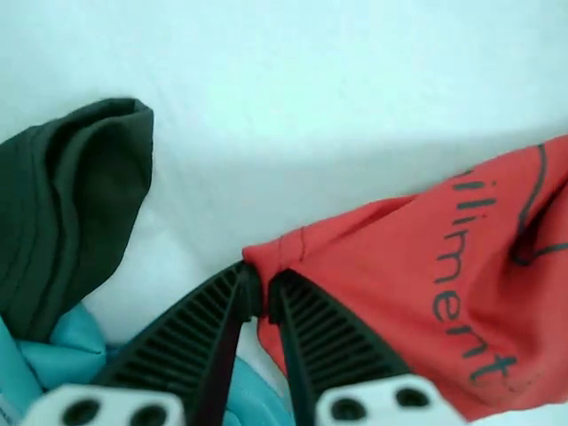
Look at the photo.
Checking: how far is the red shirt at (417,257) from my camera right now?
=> 156 millimetres, roughly.
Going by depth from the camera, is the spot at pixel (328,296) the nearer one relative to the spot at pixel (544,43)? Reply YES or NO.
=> YES
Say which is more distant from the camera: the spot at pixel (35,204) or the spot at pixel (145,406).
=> The farther one is the spot at pixel (35,204).
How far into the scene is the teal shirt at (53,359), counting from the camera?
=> Its depth is about 172 millimetres.
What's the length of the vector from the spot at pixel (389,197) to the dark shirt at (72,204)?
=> Looks like 128 millimetres.
